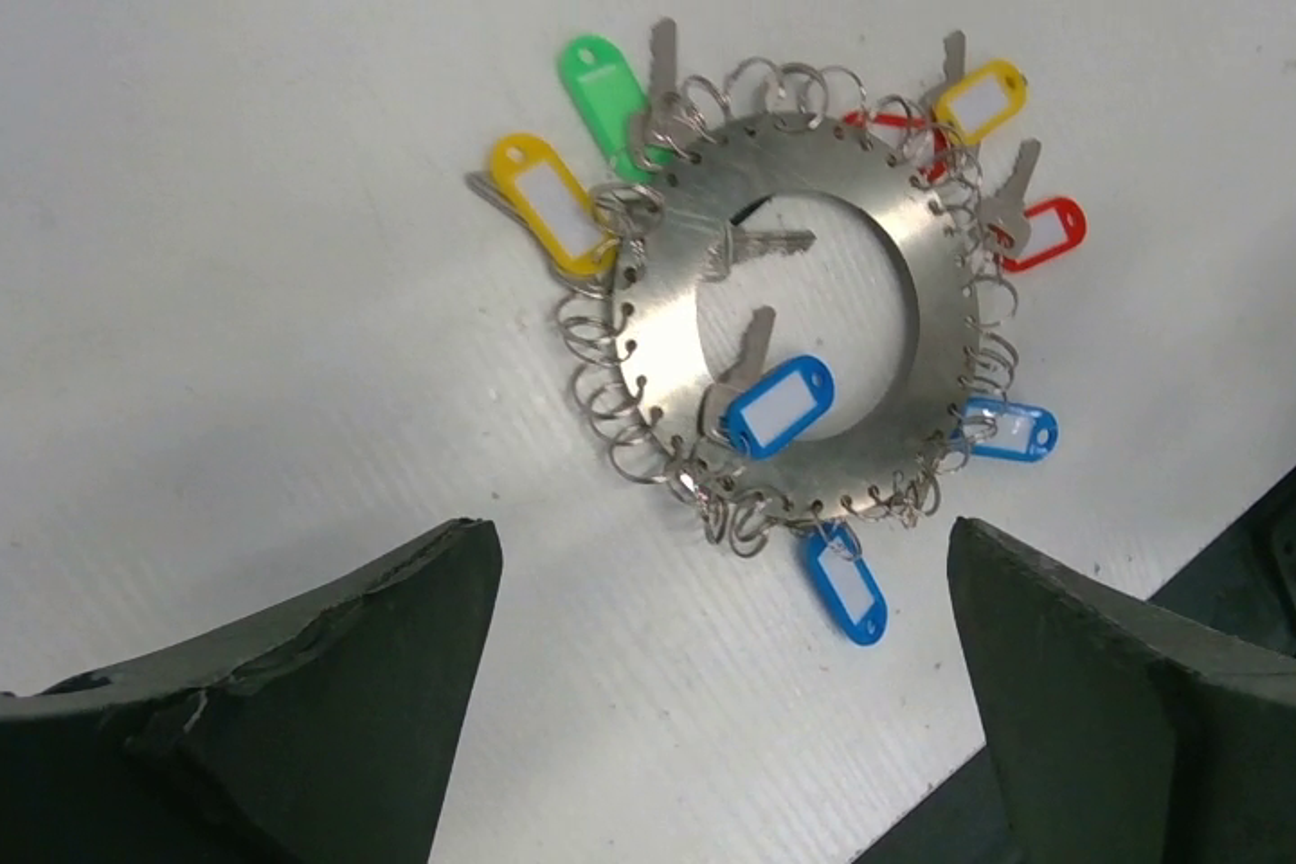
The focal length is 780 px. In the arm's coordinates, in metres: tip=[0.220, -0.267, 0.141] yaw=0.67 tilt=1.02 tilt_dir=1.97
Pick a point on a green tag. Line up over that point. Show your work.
Green tag: at (596, 76)
Spot straight below the gripper: (582, 522)
Gap right in the image ≈ -0.001 m
Gap up in the image ≈ 0.141 m
Image right, in the arm's axes = (cos(yaw), sin(yaw)) = (cos(0.67), sin(0.67)) = (0.784, 0.621)
Image up, in the arm's axes = (-sin(yaw), cos(yaw)) = (-0.621, 0.784)
Move = gap right × image right + gap up × image up = -0.001 × (0.784, 0.621) + 0.141 × (-0.621, 0.784) = (-0.088, 0.110) m
Goal = tip + move = (0.220, -0.267) + (-0.088, 0.110) = (0.132, -0.157) m
Distance to move = √((-0.088)² + 0.110²) = 0.141 m
Lined up already (within 0.02 m)? 0.141 ≥ 0.02, so no
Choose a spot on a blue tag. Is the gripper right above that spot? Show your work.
Blue tag: at (1026, 436)
Spot straight below the gripper: (582, 522)
Gap right in the image ≈ 0.171 m
Gap up in the image ≈ 0.033 m
Image right, in the arm's axes = (cos(yaw), sin(yaw)) = (cos(0.67), sin(0.67)) = (0.784, 0.621)
Image up, in the arm's axes = (-sin(yaw), cos(yaw)) = (-0.621, 0.784)
Move = gap right × image right + gap up × image up = 0.171 × (0.784, 0.621) + 0.033 × (-0.621, 0.784) = (0.114, 0.132) m
Goal = tip + move = (0.220, -0.267) + (0.114, 0.132) = (0.334, -0.135) m
Distance to move = √(0.114² + 0.132²) = 0.174 m
Lined up (within 0.02 m)? 0.174 ≥ 0.02, so no
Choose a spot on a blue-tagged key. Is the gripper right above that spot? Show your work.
Blue-tagged key: at (787, 400)
Spot straight below the gripper: (582, 522)
Gap right in the image ≈ 0.067 m
Gap up in the image ≈ 0.041 m
Image right, in the arm's axes = (cos(yaw), sin(yaw)) = (cos(0.67), sin(0.67)) = (0.784, 0.621)
Image up, in the arm's axes = (-sin(yaw), cos(yaw)) = (-0.621, 0.784)
Move = gap right × image right + gap up × image up = 0.067 × (0.784, 0.621) + 0.041 × (-0.621, 0.784) = (0.027, 0.074) m
Goal = tip + move = (0.220, -0.267) + (0.027, 0.074) = (0.247, -0.193) m
Distance to move = √(0.027² + 0.074²) = 0.079 m
Lined up (within 0.02 m)? 0.079 ≥ 0.02, so no
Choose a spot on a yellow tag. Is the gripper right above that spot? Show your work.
Yellow tag: at (528, 170)
Spot straight below the gripper: (582, 522)
Gap right in the image ≈ -0.021 m
Gap up in the image ≈ 0.109 m
Image right, in the arm's axes = (cos(yaw), sin(yaw)) = (cos(0.67), sin(0.67)) = (0.784, 0.621)
Image up, in the arm's axes = (-sin(yaw), cos(yaw)) = (-0.621, 0.784)
Move = gap right × image right + gap up × image up = -0.021 × (0.784, 0.621) + 0.109 × (-0.621, 0.784) = (-0.084, 0.072) m
Goal = tip + move = (0.220, -0.267) + (-0.084, 0.072) = (0.136, -0.195) m
Distance to move = √((-0.084)² + 0.072²) = 0.111 m
Lined up (within 0.02 m)? 0.111 ≥ 0.02, so no
